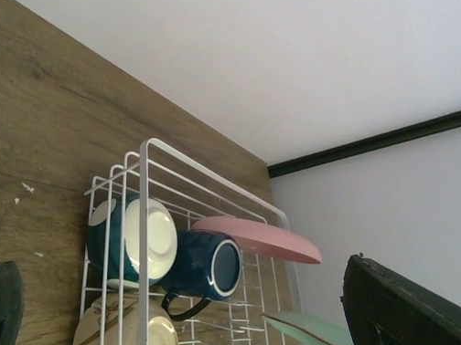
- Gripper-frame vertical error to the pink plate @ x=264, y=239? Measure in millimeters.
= down 227
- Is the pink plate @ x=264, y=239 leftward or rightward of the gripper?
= right
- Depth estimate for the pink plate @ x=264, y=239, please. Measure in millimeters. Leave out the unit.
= 462
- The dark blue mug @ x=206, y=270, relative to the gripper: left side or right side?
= right
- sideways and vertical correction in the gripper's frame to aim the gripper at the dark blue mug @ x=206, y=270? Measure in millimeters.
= right 31, down 242
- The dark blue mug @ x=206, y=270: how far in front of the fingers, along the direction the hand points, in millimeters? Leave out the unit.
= 260
